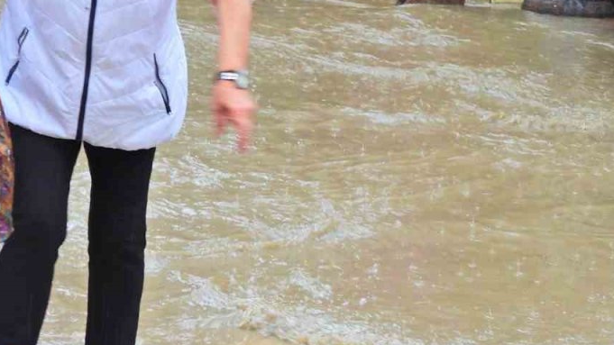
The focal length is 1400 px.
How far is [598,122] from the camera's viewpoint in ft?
23.0

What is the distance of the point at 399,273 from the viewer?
4.70m

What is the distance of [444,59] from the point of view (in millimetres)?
8576

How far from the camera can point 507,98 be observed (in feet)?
24.6

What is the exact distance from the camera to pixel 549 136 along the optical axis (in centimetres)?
669

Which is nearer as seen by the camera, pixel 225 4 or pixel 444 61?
pixel 225 4

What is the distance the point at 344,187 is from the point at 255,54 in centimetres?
308

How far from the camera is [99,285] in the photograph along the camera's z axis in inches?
134

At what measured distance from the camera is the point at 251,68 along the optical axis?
8293 millimetres

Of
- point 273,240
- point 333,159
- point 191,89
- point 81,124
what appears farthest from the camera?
point 191,89

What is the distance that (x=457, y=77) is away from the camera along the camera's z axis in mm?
8045

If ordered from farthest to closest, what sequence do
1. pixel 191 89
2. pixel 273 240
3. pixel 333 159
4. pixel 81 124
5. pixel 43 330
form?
1. pixel 191 89
2. pixel 333 159
3. pixel 273 240
4. pixel 43 330
5. pixel 81 124

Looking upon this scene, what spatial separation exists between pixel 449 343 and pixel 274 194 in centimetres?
171

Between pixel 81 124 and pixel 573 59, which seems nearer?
pixel 81 124

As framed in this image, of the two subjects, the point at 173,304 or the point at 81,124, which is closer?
the point at 81,124

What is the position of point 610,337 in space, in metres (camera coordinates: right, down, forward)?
(0.89, 0.48, 4.11)

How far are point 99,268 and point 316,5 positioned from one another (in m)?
7.64

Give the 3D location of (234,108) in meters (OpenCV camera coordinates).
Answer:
(-0.16, -0.14, 3.05)

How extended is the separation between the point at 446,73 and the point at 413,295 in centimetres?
383

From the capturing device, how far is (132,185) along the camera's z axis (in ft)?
10.9

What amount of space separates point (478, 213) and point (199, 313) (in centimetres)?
156

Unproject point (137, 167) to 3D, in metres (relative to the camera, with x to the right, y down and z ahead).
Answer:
(-0.40, -0.01, 3.31)

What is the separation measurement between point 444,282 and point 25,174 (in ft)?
6.08
